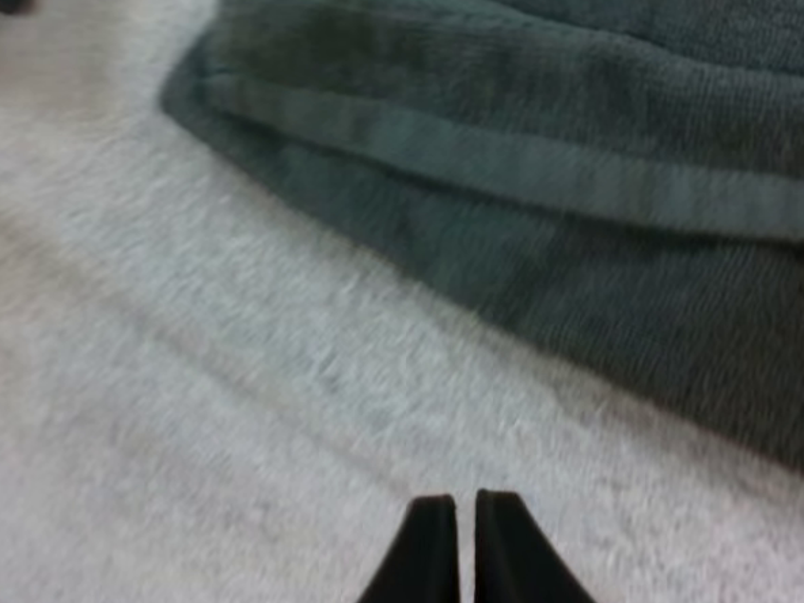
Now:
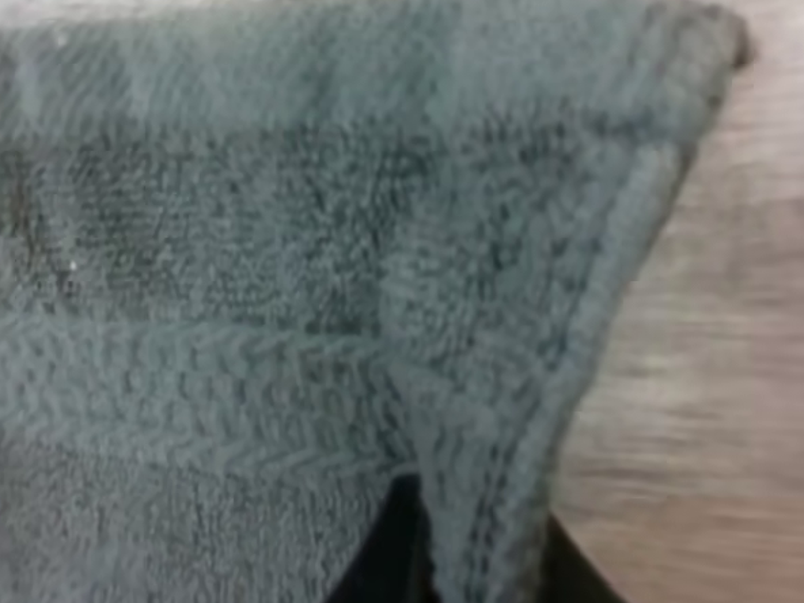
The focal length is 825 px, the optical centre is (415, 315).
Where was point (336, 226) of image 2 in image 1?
out of view
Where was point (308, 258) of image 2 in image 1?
out of view
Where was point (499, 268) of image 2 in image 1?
out of view
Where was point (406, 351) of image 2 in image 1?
out of view
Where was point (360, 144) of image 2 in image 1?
out of view
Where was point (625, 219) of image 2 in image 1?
out of view
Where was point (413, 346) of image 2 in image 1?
out of view
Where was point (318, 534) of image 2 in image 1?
out of view
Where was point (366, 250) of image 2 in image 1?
out of view
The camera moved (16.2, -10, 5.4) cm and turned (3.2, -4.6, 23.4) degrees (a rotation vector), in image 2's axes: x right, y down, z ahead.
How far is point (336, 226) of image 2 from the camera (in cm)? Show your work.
Same point in image 1: out of view, so can't triangulate
Depth ≈ 12.3 cm
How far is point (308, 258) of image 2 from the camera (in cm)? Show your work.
Same point in image 1: out of view, so can't triangulate
Depth ≈ 12.7 cm
